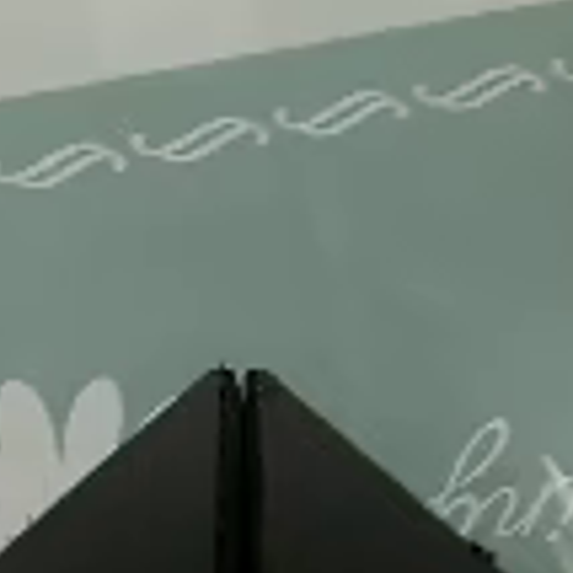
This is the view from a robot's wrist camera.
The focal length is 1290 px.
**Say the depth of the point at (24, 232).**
12.2 inches.

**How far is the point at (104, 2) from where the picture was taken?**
11.6 inches.

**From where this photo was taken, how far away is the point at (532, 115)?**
12.6 inches.

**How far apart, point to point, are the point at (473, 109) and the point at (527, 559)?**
5.1 inches.

